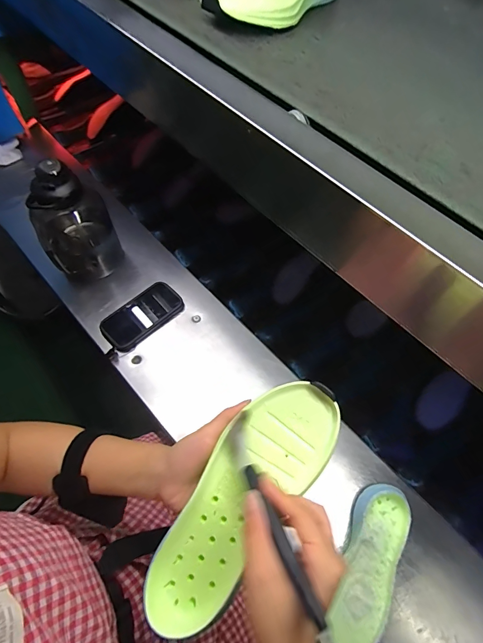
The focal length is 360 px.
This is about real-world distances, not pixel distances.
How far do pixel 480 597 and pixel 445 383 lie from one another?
1.094ft

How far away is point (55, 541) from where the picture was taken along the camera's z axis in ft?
1.053

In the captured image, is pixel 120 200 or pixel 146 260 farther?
pixel 120 200

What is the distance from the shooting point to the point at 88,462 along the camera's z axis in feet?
1.208

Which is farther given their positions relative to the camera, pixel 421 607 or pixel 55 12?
pixel 55 12

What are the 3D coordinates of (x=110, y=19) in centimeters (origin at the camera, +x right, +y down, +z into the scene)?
(-15.3, -35.7, 45.4)

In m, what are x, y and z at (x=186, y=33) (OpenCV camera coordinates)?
(-0.062, -0.339, 0.447)

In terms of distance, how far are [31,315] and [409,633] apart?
1.478 meters

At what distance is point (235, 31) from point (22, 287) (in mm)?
1177

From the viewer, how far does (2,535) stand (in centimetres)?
27.5

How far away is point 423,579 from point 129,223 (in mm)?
925

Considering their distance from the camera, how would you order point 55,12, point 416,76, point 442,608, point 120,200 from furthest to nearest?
point 120,200, point 55,12, point 442,608, point 416,76

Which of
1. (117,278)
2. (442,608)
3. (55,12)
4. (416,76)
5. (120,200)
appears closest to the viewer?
(416,76)

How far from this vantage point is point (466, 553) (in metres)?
0.516

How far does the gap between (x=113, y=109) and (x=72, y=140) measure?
16.2cm

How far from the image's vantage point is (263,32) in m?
0.447

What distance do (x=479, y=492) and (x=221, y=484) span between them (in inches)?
21.04

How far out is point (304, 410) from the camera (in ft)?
1.086

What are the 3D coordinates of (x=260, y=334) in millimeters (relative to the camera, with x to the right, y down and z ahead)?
(45, 33, 759)

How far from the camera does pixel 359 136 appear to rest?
1.164 ft

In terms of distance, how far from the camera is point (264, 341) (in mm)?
751

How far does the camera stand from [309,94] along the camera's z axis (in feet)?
1.269

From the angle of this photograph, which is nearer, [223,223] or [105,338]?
[105,338]
